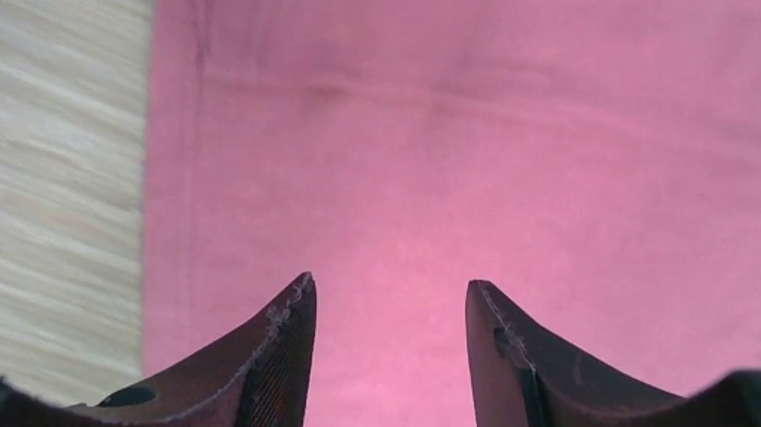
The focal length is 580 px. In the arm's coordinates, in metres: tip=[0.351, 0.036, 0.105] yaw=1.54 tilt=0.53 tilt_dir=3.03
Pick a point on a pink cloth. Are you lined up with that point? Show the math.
Pink cloth: pixel (577, 84)
Where the gripper would land: (385, 185)
Error right in the picture ≈ 0.075 m
Error up in the picture ≈ 0.040 m
Picture right, in the arm's axes = (cos(yaw), sin(yaw)) = (cos(1.54), sin(1.54)) = (0.031, 1.000)
Picture up, in the arm's axes = (-sin(yaw), cos(yaw)) = (-1.000, 0.031)
Move = error right · picture right + error up · picture up = 0.075 · (0.031, 1.000) + 0.040 · (-1.000, 0.031) = (-0.038, 0.076) m
Target = tip + move = (0.351, 0.036) + (-0.038, 0.076) = (0.313, 0.112) m
Distance to move = √((-0.038)² + 0.076²) = 0.085 m
Lined up (within 0.02 m)? 0.085 ≥ 0.02, so no
